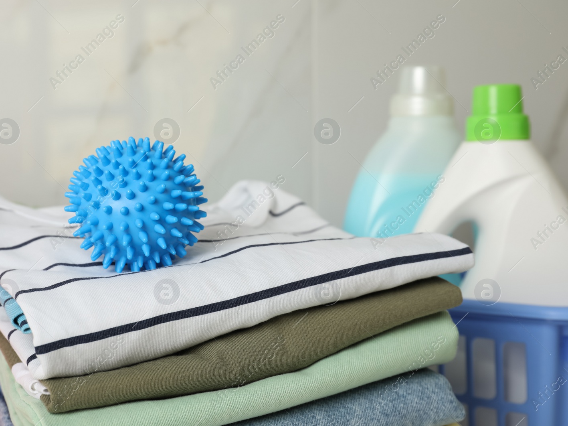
Query: Please tell me the depth of the white bottle cap near (422, 93) as seen from the camera. [mm] No need to be exact.
Result: 645 mm
Query: is the camera less than 1000 mm away from the green bottle cap near (497, 114)
Return a boolean.
Result: True
Query: Is the point at (128, 85) farther from the camera than the point at (500, 211), or is it the other way around?
Result: The point at (128, 85)
Query: Is the detergent bottle with white cap near (405, 157) nearer to the camera than the olive green folded shirt near (247, 347), or the other way round?
Result: The olive green folded shirt
Query: Is distance camera to the spiky plastic ball near (136, 204) smaller than 600 mm? Return a boolean.
Result: True
Query: what depth is the point at (30, 82) at
[mm] No need to be exact.
Result: 642 mm
Query: Tell me the distance from the viewpoint to the point at (168, 248). [mm] No need to be exact.
Result: 460 mm
